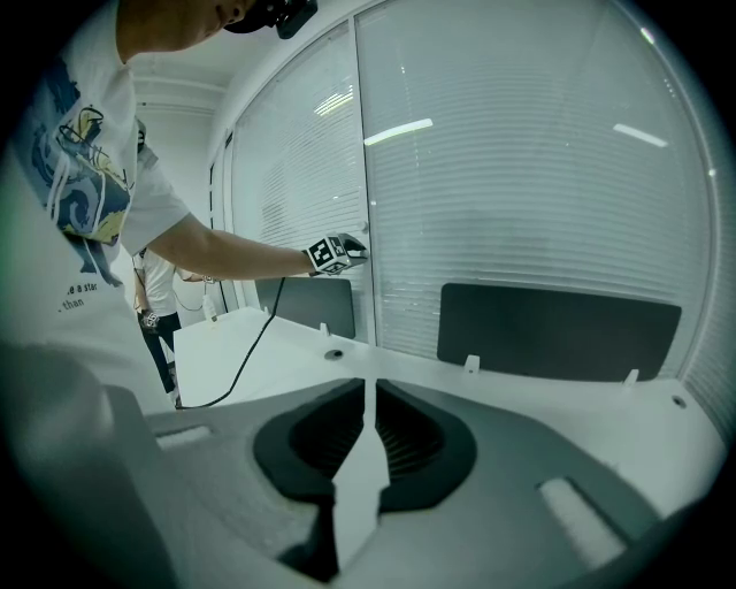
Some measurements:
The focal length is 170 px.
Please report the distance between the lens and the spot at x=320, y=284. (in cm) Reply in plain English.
From the viewpoint of this photo, the spot at x=320, y=284 is 65.9 cm away.
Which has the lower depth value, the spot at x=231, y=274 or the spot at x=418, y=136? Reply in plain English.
In this photo, of the spot at x=231, y=274 and the spot at x=418, y=136, the one closer to the camera is the spot at x=231, y=274.
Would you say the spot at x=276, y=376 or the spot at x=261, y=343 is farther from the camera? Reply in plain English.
Of the spot at x=276, y=376 and the spot at x=261, y=343, the camera is farther from the spot at x=261, y=343.
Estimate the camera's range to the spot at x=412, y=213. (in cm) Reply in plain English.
The distance from the camera to the spot at x=412, y=213 is 46.8 cm.
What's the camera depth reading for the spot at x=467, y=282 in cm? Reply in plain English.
The distance between the lens and the spot at x=467, y=282 is 42.8 cm.
